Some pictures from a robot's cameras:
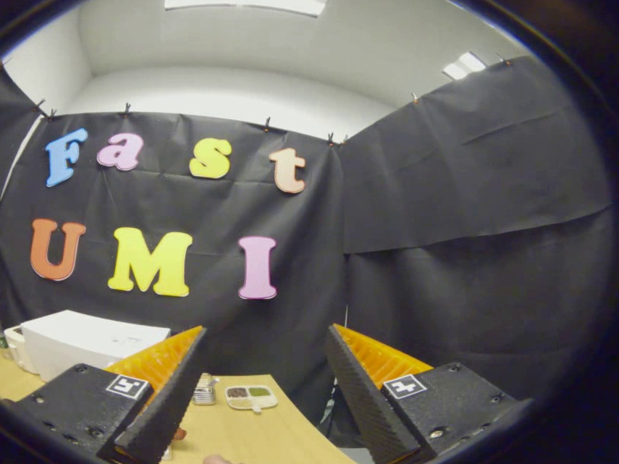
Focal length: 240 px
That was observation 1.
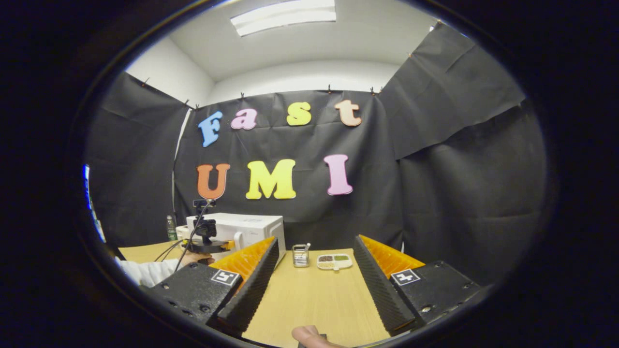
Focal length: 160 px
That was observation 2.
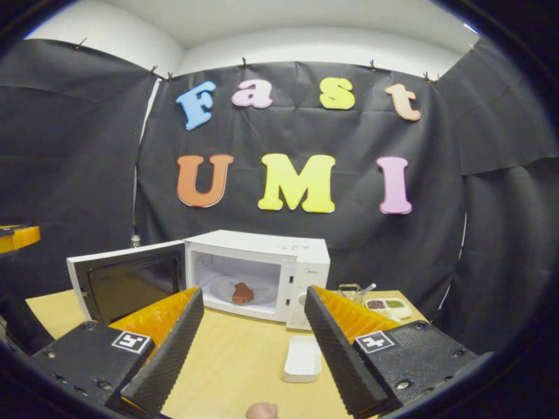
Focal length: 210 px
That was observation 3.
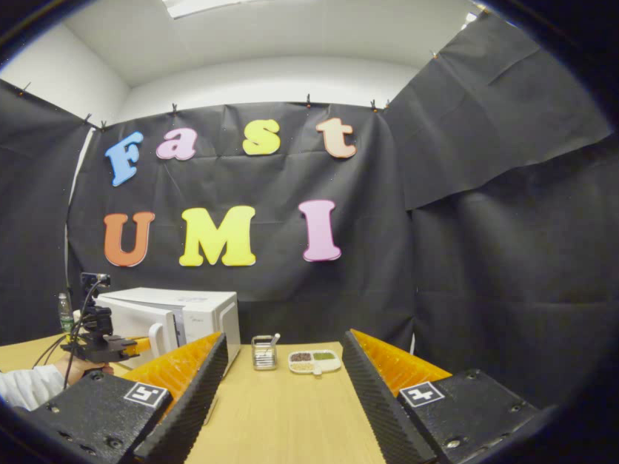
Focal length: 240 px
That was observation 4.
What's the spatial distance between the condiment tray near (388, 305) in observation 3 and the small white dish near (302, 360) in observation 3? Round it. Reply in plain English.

Straight line: 0.44 m.

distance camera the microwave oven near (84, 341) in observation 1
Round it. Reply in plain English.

It's about 0.30 m away.

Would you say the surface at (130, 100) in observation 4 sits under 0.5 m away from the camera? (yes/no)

no

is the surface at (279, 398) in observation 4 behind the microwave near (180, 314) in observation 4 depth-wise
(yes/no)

no

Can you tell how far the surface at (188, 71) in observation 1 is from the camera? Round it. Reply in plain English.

I'd say 1.00 m.

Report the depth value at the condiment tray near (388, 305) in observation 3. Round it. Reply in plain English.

Somewhere near 0.60 m.

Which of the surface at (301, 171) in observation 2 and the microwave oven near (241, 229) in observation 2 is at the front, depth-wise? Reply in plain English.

It's the microwave oven near (241, 229) in observation 2.

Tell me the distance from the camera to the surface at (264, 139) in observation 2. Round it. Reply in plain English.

About 1.05 m.

